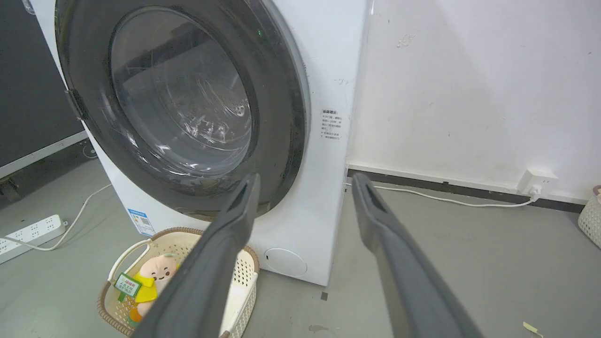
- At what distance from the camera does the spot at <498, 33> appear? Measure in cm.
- 62.2 centimeters
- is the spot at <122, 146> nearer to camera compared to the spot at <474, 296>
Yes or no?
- yes
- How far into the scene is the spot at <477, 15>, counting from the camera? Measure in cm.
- 61.5 centimeters
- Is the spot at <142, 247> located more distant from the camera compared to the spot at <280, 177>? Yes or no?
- yes
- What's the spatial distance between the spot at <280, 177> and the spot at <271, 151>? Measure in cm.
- 4.4 centimeters
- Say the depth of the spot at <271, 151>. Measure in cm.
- 35.8 centimeters
